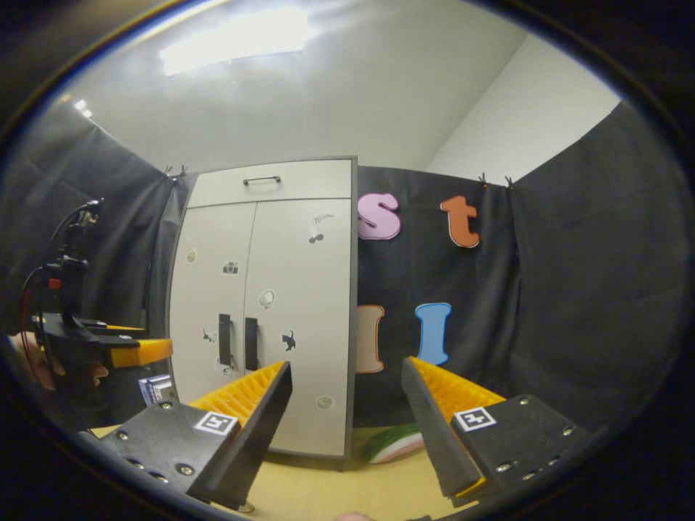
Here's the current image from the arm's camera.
1. Could you estimate how far the cabinet at pixel <270, 304> is from the camera?
a) 95.7 centimetres b) 51.8 centimetres c) 28.0 centimetres d) 15.2 centimetres
b
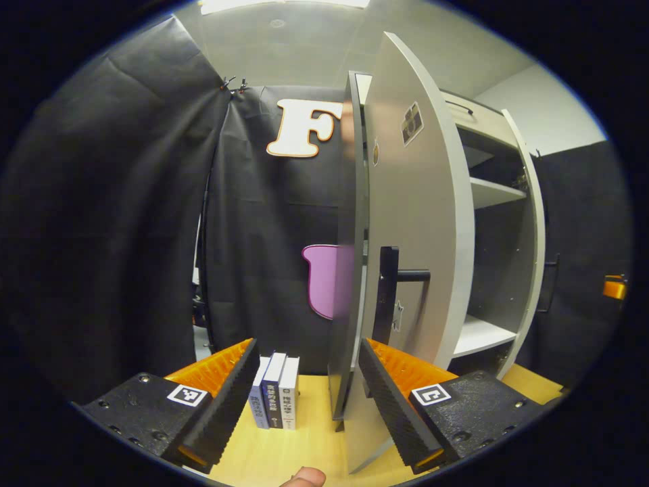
2. Could you estimate how far the surface at <271, 343> is from the camera?
a) 250.1 centimetres b) 37.6 centimetres c) 70.7 centimetres d) 133.0 centimetres
c
